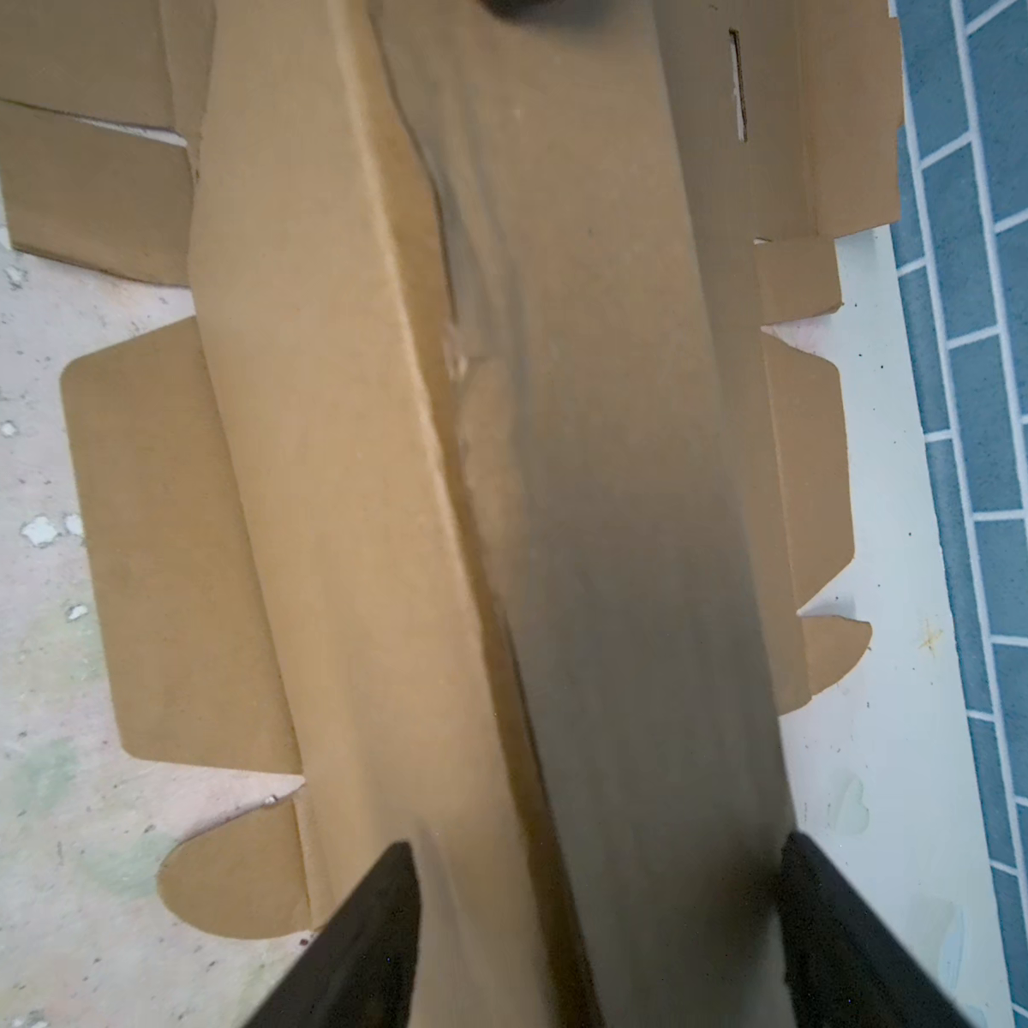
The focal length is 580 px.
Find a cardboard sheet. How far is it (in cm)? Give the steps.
Location: (98, 187)
Edges: (70, 262), (105, 127)
Apparent size = sqrt((105 - 70)**2 + (262 - 127)**2) = 139 px
Real size ~ 4.2 cm
Distance from the camera = focal length * real size / apparent size = 580 * 4.2 / 139 = 17.5 cm
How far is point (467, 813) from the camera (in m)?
0.083
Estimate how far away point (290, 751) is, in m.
0.202
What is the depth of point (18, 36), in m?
0.173
